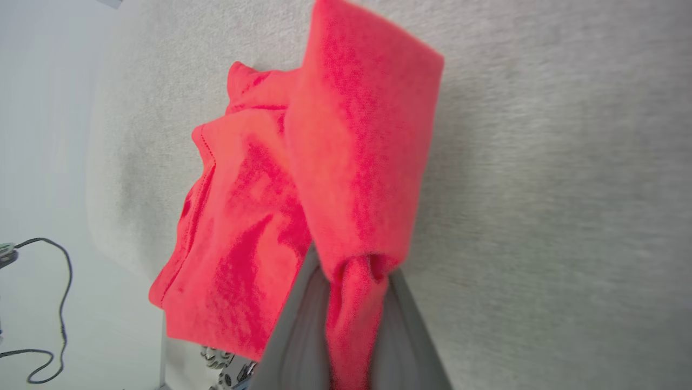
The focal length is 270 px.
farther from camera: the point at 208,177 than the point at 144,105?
no
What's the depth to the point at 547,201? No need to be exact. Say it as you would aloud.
eleven centimetres
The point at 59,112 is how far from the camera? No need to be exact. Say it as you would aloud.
sixty-four centimetres
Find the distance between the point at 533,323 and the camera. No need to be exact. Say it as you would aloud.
eleven centimetres
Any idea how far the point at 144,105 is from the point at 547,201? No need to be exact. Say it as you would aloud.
forty-one centimetres
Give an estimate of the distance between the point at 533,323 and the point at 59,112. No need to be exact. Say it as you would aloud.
one hundred one centimetres
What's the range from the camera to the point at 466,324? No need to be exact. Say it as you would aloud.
thirteen centimetres
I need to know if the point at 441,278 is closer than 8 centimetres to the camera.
no
